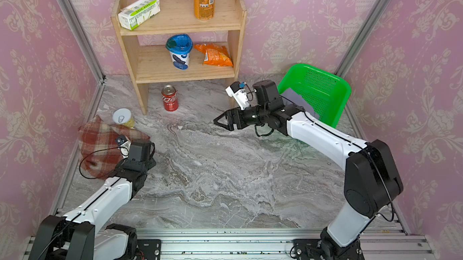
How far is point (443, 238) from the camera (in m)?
0.721
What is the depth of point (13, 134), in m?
0.720
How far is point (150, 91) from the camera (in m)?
1.171
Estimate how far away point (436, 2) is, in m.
0.743
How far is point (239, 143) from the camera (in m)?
0.994
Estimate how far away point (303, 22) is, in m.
1.031
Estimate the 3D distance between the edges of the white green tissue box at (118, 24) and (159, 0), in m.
0.153
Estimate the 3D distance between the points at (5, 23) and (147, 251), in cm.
77.4
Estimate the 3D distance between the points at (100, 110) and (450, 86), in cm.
123.4
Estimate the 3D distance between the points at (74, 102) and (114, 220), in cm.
51.1
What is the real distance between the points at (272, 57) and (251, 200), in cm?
65.5
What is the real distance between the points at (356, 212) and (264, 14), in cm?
76.0
